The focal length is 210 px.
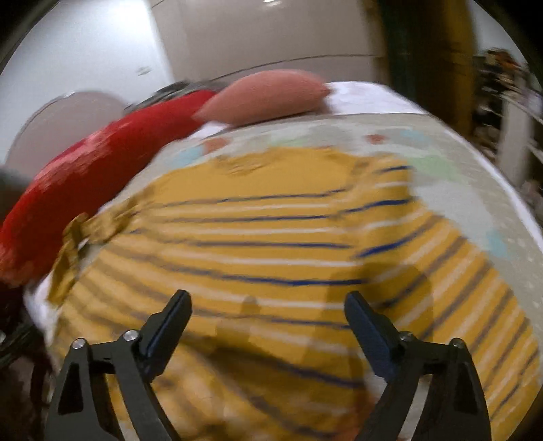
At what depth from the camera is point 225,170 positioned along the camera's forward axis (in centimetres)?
37.3

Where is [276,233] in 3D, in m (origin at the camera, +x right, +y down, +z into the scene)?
(0.010, -0.001, 0.225)

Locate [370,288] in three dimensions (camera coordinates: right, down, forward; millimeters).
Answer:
(85, 44, 153)

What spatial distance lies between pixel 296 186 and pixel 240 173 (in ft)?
0.386

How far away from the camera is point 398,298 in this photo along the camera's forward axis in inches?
5.41

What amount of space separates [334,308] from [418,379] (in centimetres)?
10.6

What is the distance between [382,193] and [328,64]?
201.7 cm

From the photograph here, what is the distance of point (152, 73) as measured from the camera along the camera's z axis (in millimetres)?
1415

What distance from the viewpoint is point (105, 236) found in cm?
31.6

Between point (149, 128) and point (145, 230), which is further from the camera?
point (149, 128)

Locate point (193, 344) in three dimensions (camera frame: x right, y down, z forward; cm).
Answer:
(-6.1, 9.1, 15.0)

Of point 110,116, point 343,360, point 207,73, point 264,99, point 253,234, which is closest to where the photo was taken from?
point 343,360

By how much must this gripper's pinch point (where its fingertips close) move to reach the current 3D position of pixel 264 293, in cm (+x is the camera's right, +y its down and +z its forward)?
(-0.3, 1.3, 4.6)

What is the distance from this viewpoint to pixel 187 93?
3.013ft

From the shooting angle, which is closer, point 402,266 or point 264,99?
point 402,266

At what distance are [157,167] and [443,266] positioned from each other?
66.4 centimetres

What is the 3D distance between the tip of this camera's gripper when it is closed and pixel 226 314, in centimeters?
6.1

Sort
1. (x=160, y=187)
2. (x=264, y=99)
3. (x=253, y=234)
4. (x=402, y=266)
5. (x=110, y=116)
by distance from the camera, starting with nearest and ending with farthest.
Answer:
(x=402, y=266) → (x=253, y=234) → (x=160, y=187) → (x=264, y=99) → (x=110, y=116)

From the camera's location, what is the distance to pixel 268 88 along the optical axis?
19.66 inches

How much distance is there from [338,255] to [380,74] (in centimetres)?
274.4

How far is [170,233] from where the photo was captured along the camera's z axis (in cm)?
27.4

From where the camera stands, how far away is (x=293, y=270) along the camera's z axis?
187 millimetres

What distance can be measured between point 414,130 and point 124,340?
0.571m

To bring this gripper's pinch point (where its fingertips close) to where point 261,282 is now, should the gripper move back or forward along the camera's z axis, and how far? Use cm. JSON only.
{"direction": "forward", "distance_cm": 5.6}

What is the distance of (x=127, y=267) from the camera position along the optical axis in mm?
247

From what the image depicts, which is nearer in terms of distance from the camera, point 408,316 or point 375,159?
point 408,316

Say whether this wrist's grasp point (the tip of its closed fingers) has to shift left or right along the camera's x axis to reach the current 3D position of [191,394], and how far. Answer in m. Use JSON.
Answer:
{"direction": "left", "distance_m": 0.059}
